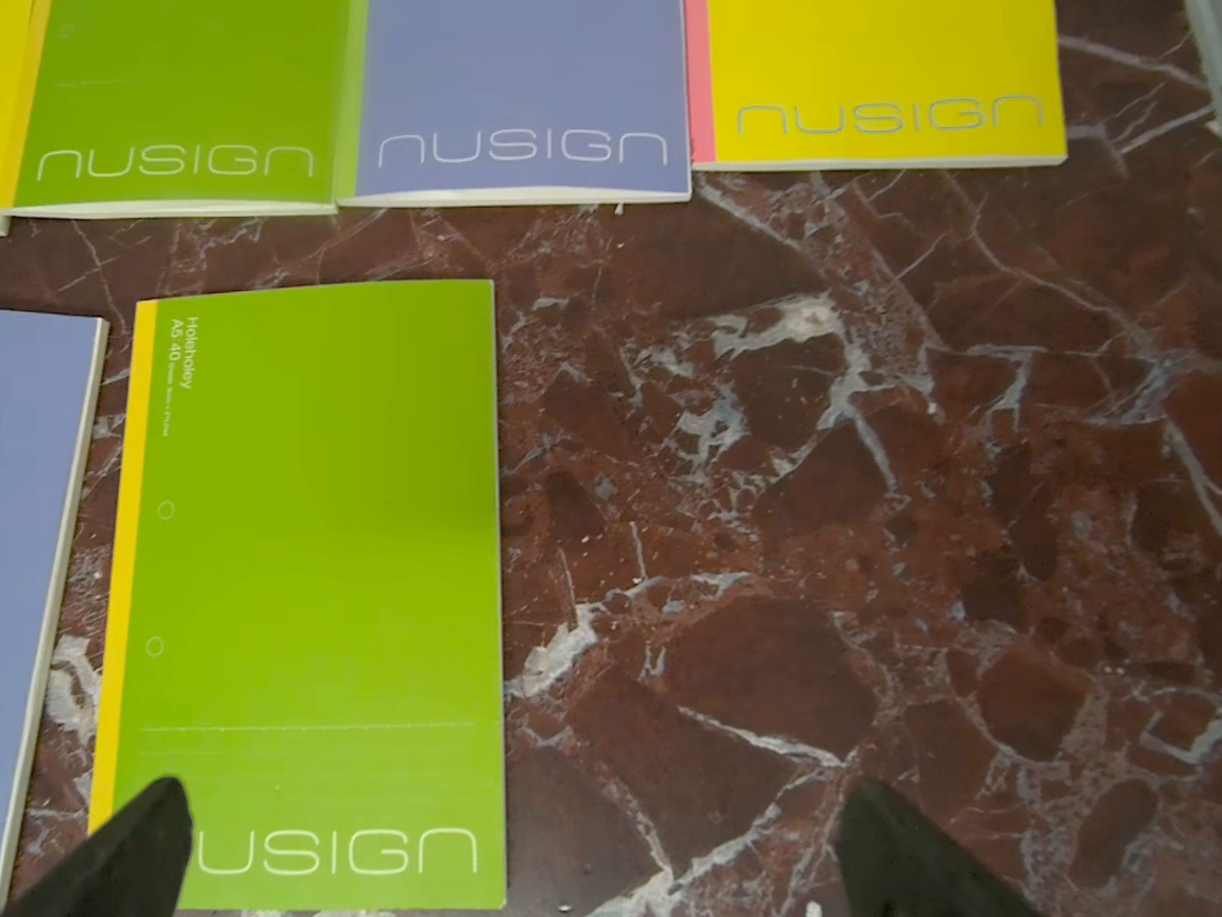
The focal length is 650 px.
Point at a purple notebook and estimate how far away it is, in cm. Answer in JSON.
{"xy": [524, 99], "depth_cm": 27.7}
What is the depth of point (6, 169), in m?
0.29
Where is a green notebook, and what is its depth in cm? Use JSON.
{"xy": [304, 616], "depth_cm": 24.4}
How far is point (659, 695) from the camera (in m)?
0.24
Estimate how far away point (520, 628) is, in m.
0.24
